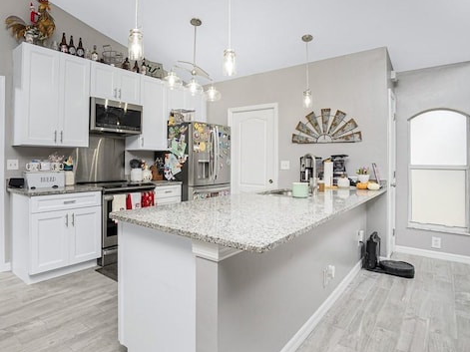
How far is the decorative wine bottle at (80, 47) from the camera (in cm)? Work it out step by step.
Edges: (80, 37), (80, 57)
True size ≈ 23.7 cm
Size in pixels = 57 - 37 = 20 px
Focal length ≈ 310 px
Distance = focal length × true size / size in pixels = 310 × 23.7 / 20 = 367.4 cm
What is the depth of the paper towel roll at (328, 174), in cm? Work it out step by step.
Edges: (328, 160), (328, 188)
True size ≈ 32.0 cm
Size in pixels = 188 - 160 = 28 px
Distance = focal length × true size / size in pixels = 310 × 32.0 / 28 = 354.3 cm
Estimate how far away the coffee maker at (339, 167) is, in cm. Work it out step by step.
Edges: (332, 155), (335, 185)
True size ≈ 38.2 cm
Size in pixels = √((335 - 332)² + (185 - 155)²) = 30 px
Distance = focal length × true size / size in pixels = 310 × 38.2 / 30 = 394.7 cm
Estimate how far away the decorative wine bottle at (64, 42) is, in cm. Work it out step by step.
Edges: (63, 32), (63, 52)
True size ≈ 23.3 cm
Size in pixels = 52 - 32 = 20 px
Distance = focal length × true size / size in pixels = 310 × 23.3 / 20 = 361.1 cm
